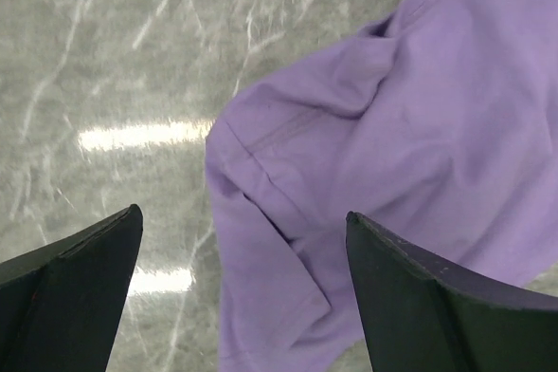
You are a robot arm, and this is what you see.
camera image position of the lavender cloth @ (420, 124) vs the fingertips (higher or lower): Higher
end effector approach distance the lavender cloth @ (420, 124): 9.8 centimeters
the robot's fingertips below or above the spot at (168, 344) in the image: Above
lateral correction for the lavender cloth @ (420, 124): Right
